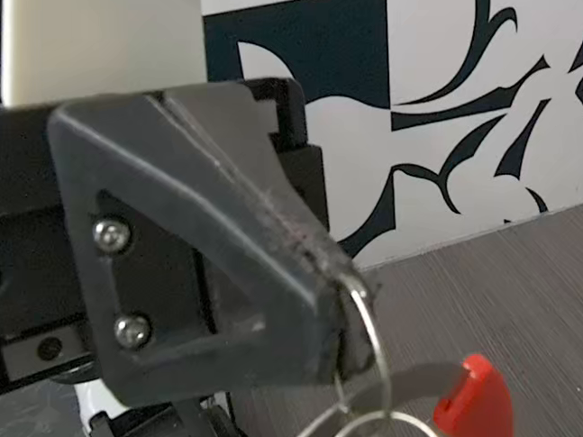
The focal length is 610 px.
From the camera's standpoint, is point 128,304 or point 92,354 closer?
point 128,304

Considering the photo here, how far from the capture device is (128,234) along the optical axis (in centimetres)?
13.5

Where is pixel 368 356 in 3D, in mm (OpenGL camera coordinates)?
(12, -20, -93)

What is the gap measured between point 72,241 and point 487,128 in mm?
699

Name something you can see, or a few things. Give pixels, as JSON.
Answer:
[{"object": "thin grey wire keyring", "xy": [374, 338]}]

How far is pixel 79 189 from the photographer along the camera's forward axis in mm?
134

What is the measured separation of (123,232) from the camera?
0.13 metres

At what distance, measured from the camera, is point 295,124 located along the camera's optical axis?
0.595 ft

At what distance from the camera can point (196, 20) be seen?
0.16 meters

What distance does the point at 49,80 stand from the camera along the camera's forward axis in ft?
0.51

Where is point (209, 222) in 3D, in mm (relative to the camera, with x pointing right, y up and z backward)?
(-14, -1, -111)

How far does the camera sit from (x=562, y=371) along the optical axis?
22.09 inches

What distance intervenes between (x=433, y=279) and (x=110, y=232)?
60.3 cm

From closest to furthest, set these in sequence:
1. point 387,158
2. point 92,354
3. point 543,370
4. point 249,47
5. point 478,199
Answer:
point 92,354
point 543,370
point 249,47
point 387,158
point 478,199

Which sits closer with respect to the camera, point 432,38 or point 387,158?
point 432,38

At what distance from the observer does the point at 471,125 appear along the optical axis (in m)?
0.75

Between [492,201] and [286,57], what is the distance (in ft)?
1.16

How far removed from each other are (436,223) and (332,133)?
0.678 ft
